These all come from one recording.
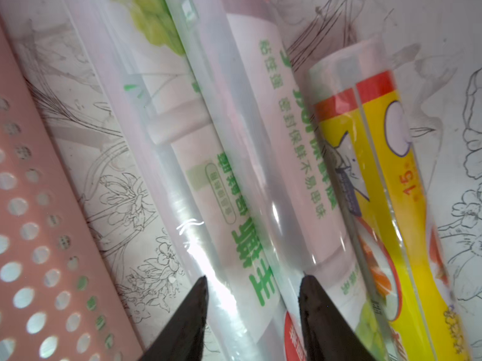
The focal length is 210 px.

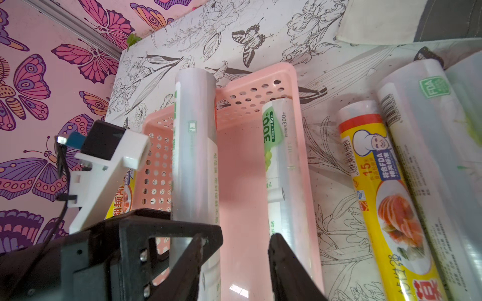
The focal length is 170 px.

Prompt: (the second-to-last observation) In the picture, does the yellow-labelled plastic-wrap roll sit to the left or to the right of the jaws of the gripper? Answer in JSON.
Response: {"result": "right"}

